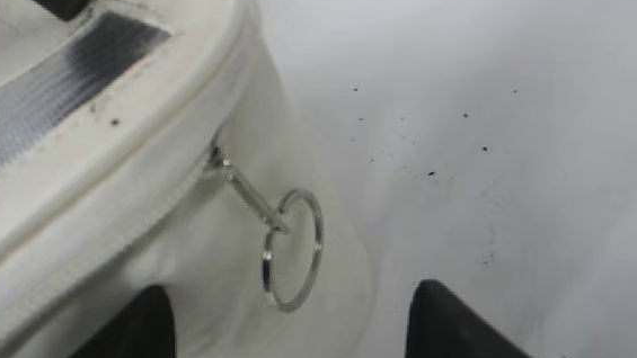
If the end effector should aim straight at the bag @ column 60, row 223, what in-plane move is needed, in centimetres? 3.9 to the left, 3.4 up
